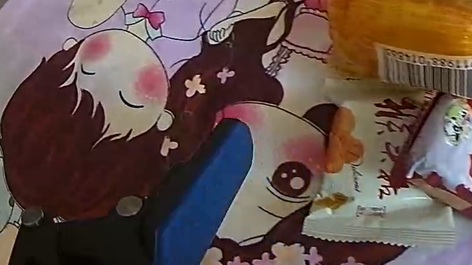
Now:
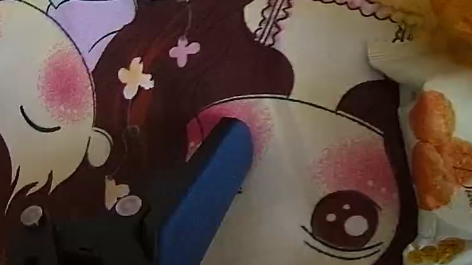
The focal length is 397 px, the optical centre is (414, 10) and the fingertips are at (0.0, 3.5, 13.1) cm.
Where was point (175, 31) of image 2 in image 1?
[222, 63]
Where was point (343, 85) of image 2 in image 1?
[309, 104]
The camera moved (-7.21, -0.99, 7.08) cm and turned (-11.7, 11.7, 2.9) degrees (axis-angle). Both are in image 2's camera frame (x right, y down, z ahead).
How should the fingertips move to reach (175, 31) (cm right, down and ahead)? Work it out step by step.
Same point in image 1: (222, 63)
Lens distortion: large, but it has little effect on this depth
Without the rotation = (222, 63) rotated by (11.7, -11.7, -2.9) degrees = (113, -4)
Disparity in x = 113 - 175 = -62 px
Pixels from centre = 113 - 414 = -301 px
Depth = (focal length × move right - pixels from centre × move ahead) / disparity = (397 × (-7.21) - (-301) × 7.08) / (-62) = (-2862.37 - (-2131.08)) / (-62) = -731.29 / (-62) = 11.8 cm
Right of the camera ≈ -8.2 cm
Down from the camera ≈ 0.7 cm
Offset = (right, down, depth) - fingertips = (-8.2, 0.7, 11.8) - (0.0, 3.5, 13.1) = (-8.2, -2.8, -1.3) cm
Would closing now pinch that exact spot? no
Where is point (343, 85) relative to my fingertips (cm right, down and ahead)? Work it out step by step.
Same point in image 1: (309, 104)
Lens distortion: small
Without the rotation = (309, 104) rotated by (11.7, -11.7, -2.9) degrees = (224, 32)
Disparity in x = 224 - 343 = -119 px
Pixels from centre = 224 - 414 = -190 px
Depth = (focal length × move right - pixels from centre × move ahead) / disparity = (397 × (-7.21) - (-190) × 7.08) / (-119) = (-2862.37 - (-1345.2)) / (-119) = -1517.17 / (-119) = 12.7 cm
Right of the camera = (x - centre x) × depth / focal length = (343 - 414) × 12.7 / 397 = -2.3 cm
Down from the camera = (y - centre y) × depth / focal length = (85 - 10) × 12.7 / 397 = 2.4 cm
Offset = (right, down, depth) - fingertips = (-2.3, 2.4, 12.7) - (0.0, 3.5, 13.1) = (-2.3, -1.1, -0.4) cm
Would closing now pinch that exact spot? maybe
